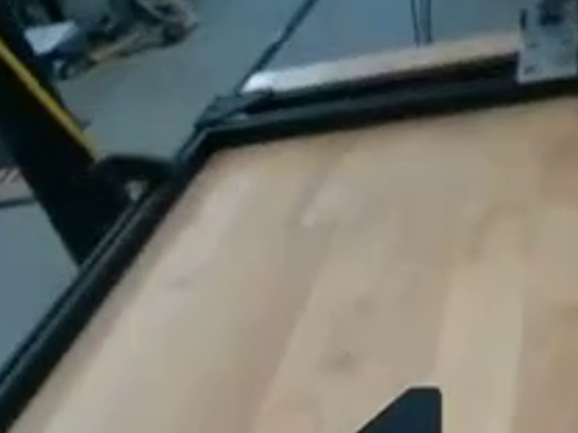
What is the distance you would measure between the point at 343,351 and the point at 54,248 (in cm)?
264.3

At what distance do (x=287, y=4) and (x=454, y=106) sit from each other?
3.885 m

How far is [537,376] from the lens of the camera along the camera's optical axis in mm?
443

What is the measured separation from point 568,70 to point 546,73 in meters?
0.018

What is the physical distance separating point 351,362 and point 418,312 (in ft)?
0.170

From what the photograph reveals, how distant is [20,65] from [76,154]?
315mm

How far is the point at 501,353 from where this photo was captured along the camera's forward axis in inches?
18.33

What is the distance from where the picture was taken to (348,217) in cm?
65.0

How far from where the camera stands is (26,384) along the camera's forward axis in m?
0.576

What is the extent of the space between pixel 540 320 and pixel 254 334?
0.579 ft

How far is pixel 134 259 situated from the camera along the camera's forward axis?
0.697 meters

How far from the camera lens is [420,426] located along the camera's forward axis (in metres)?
0.090

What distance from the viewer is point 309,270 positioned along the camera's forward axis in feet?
1.982

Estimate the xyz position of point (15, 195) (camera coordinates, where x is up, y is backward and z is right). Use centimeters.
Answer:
(6.8, -354.6, -98.2)

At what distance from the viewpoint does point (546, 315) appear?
482mm

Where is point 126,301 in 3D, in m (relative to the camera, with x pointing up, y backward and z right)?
(-0.059, -0.646, -0.108)

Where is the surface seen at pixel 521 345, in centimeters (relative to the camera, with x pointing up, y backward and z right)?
(-6.9, -46.7, 12.4)

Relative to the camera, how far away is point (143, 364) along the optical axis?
0.569 m
